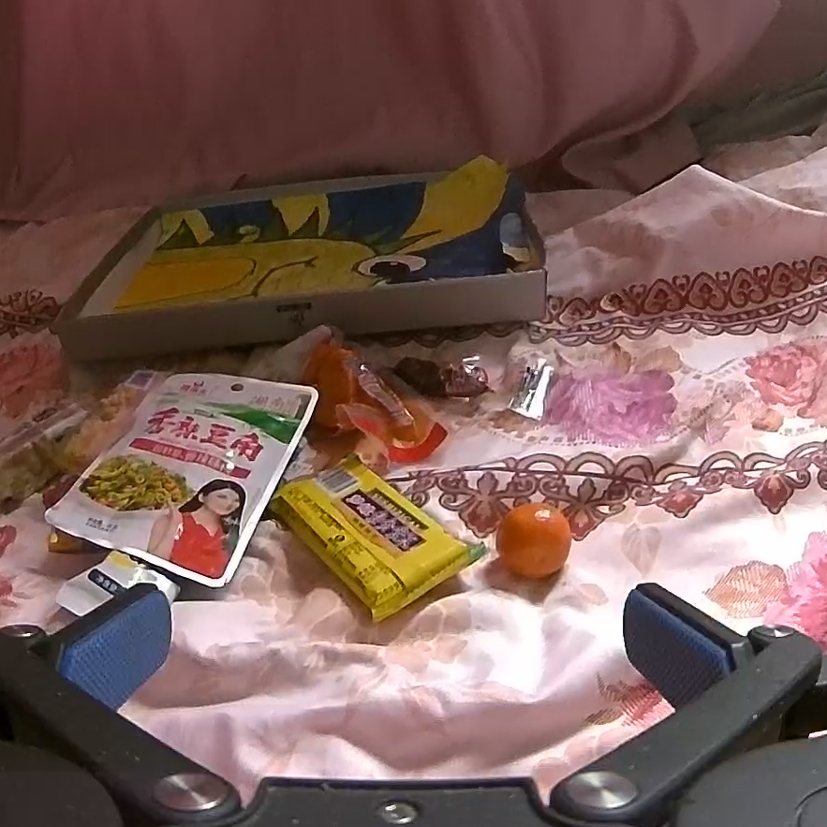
If the photo were mistakenly rotated 180 degrees and then flipped top-to-bottom, which side of centre would the white pouch be on, right or left?
Right.
Which vertical rule-of-thirds line is the white pouch farther from: left or right?
Right.
